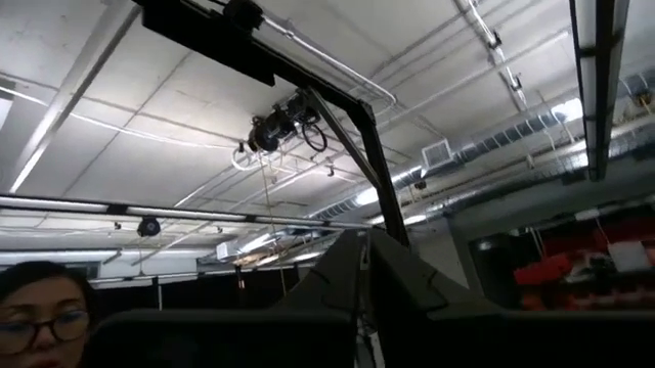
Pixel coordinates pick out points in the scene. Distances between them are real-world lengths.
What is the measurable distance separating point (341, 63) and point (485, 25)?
44.75 inches

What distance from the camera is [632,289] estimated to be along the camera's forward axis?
1679 millimetres

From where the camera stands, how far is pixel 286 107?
9.705 ft

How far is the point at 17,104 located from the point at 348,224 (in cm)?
418.4

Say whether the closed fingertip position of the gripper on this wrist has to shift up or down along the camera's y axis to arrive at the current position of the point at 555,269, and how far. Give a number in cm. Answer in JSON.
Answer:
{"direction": "down", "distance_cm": 53.9}

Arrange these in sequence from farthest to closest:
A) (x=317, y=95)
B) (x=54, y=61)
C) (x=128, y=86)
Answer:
(x=128, y=86)
(x=54, y=61)
(x=317, y=95)

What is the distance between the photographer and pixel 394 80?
2946 mm

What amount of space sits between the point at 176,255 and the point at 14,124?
11.882ft

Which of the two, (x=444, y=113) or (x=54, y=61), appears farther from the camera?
(x=444, y=113)

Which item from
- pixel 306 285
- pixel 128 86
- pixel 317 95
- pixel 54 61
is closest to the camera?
pixel 306 285

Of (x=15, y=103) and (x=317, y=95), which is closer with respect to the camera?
(x=317, y=95)

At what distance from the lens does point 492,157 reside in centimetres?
456.8

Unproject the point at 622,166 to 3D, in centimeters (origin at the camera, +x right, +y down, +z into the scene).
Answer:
(399.4, -28.9, 445.7)

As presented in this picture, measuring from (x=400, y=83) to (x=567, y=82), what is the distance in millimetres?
1862

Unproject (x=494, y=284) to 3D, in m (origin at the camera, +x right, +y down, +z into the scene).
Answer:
(2.508, 1.473, 4.975)

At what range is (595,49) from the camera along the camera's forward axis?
1.66 metres

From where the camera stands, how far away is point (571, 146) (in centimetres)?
434.0

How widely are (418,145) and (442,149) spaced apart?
0.32 meters

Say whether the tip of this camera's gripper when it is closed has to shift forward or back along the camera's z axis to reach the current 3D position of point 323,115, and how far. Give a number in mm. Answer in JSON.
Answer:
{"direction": "forward", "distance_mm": 660}

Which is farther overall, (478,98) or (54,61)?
(478,98)

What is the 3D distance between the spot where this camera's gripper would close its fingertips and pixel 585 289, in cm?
228.6

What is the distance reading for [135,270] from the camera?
201.01 inches

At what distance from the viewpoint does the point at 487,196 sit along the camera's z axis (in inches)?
207.79

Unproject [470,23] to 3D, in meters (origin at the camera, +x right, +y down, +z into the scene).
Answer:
(1.062, -1.235, 2.467)

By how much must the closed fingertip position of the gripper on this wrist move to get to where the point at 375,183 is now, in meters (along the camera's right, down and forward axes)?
(0.104, -0.028, 0.713)

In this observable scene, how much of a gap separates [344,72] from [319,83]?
6.877 ft

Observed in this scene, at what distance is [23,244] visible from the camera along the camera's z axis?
4.23 meters
